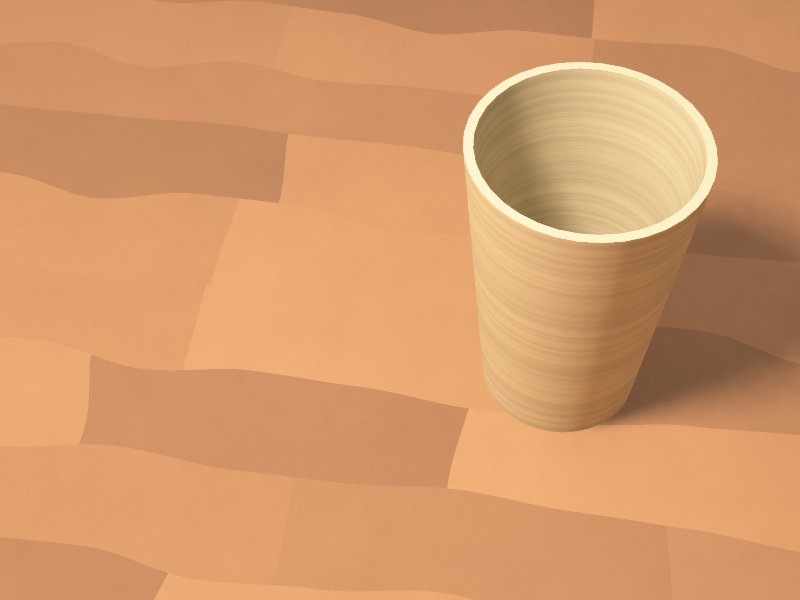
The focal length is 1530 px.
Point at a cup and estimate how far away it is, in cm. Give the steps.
Pixel: (579, 179)
Endpoints: (468, 202), (672, 284)
Span in pixels = √((672 - 468)² + (284 - 202)²) = 220 px
True span ≈ 6.7 cm
Depth = focal length · true span / span in pixels = 1530 · 6.7 / 220 = 46.6 cm
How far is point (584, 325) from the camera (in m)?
0.46
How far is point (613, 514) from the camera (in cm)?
49.2
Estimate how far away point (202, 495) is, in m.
0.50
